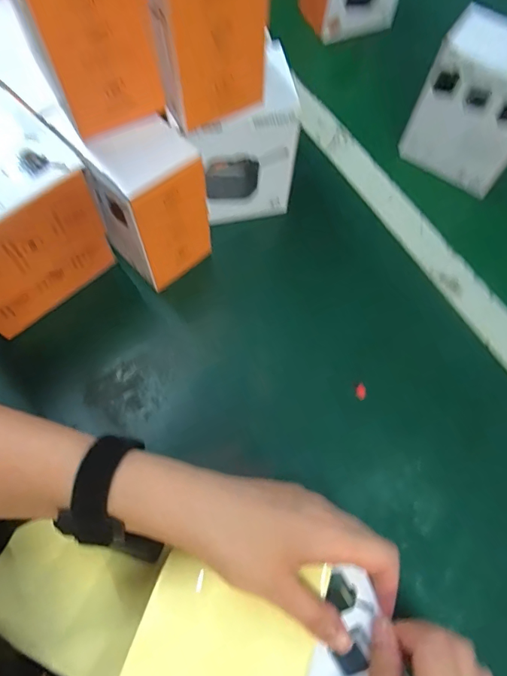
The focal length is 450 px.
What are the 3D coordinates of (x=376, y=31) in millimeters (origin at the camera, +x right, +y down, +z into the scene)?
(151, -375, 576)

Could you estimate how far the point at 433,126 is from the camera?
1.455ft

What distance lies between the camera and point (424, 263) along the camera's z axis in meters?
0.420

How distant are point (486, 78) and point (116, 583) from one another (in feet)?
1.586

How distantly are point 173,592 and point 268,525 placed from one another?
0.228 feet

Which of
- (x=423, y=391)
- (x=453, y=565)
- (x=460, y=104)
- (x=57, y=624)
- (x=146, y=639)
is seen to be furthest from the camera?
(x=460, y=104)

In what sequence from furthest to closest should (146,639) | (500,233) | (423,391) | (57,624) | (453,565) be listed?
1. (500,233)
2. (423,391)
3. (453,565)
4. (57,624)
5. (146,639)

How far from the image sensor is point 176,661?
22.7 centimetres

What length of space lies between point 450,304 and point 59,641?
39.4 cm

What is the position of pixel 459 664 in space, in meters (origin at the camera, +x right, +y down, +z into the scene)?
(0.101, 0.160, 0.209)

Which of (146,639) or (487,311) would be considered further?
(487,311)

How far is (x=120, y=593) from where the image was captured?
288 millimetres

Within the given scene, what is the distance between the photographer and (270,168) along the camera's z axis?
15.16 inches

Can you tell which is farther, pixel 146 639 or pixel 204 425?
pixel 204 425

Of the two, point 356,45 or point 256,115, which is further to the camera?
point 356,45

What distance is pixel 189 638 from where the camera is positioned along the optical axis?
23.2cm

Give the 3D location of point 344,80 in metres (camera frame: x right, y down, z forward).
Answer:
(0.123, -0.342, 0.624)

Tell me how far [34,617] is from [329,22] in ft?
2.148

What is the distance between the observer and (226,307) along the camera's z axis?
404mm

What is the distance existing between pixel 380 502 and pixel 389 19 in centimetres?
56.4

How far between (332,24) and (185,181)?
37.7 centimetres

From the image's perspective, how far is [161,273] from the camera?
38.2 cm

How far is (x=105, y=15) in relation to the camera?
0.264m
